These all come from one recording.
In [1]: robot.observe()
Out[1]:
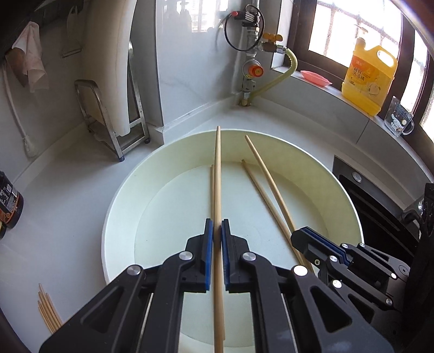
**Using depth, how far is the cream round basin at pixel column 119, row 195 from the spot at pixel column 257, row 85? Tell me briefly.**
It's about 0.466 metres.

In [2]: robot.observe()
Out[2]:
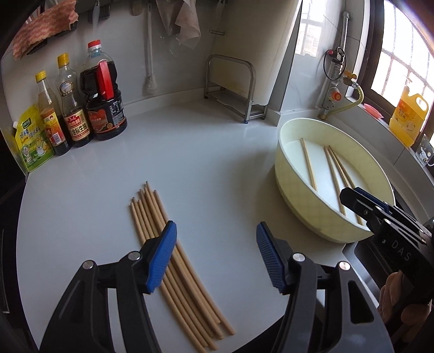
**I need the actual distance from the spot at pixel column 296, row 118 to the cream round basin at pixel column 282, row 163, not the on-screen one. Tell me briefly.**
approx 0.153 metres

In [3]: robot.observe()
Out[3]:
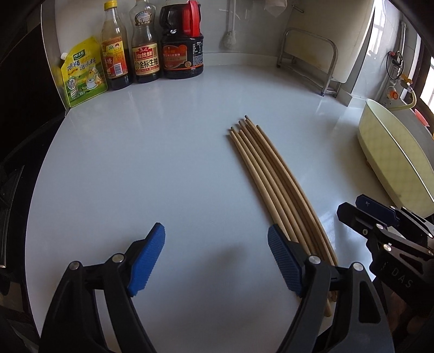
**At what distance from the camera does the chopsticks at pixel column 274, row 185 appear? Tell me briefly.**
Its depth is about 0.164 metres.

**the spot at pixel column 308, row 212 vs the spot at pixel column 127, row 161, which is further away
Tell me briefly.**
That's the spot at pixel column 127, row 161.

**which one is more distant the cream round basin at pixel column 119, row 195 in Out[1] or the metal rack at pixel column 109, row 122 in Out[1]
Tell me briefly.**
The metal rack sits farther back.

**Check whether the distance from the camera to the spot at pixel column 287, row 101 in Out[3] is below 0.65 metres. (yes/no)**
yes

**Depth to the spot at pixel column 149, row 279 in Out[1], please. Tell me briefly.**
Depth: 0.068 metres.

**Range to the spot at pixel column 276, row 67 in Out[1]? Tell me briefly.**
The spot at pixel column 276, row 67 in Out[1] sits about 0.399 metres away.

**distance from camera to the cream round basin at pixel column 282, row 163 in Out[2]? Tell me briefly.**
The cream round basin at pixel column 282, row 163 in Out[2] sits about 0.234 metres away.

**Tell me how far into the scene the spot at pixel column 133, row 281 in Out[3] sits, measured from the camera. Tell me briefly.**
It's 0.060 metres away.

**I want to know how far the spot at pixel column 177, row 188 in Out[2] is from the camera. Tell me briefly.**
It's 0.270 metres away.

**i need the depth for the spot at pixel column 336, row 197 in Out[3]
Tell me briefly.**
It's roughly 0.164 metres from the lens.

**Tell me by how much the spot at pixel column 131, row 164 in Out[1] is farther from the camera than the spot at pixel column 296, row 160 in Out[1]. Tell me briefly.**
It's 0.059 metres farther away.

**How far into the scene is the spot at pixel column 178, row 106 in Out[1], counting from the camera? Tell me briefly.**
The depth is 0.307 metres.

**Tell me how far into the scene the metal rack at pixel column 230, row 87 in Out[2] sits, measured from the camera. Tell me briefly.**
Close to 0.423 metres.

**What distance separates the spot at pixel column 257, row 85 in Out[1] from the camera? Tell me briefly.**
The camera is 0.426 metres from the spot at pixel column 257, row 85 in Out[1].

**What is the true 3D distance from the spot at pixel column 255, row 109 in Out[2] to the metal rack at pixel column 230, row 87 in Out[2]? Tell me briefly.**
Approximately 0.096 metres.

